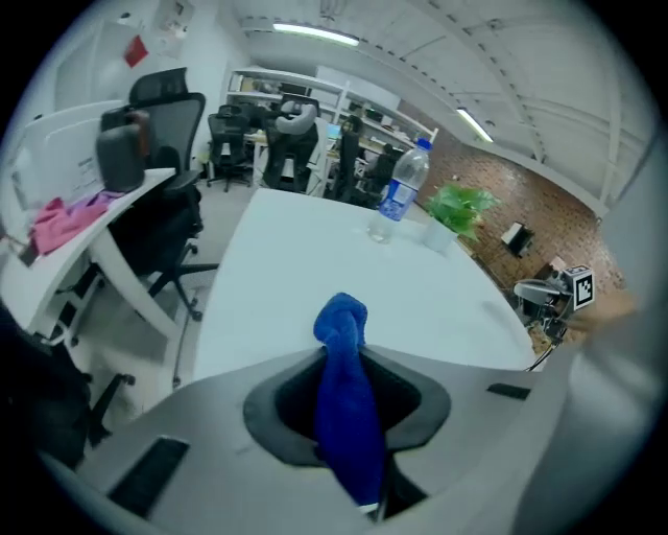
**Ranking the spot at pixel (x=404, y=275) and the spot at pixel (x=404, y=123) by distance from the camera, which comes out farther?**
The spot at pixel (x=404, y=123)

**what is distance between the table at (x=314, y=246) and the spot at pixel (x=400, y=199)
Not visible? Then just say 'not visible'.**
196 mm

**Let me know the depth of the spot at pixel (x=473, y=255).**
3015 mm

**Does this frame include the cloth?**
Yes

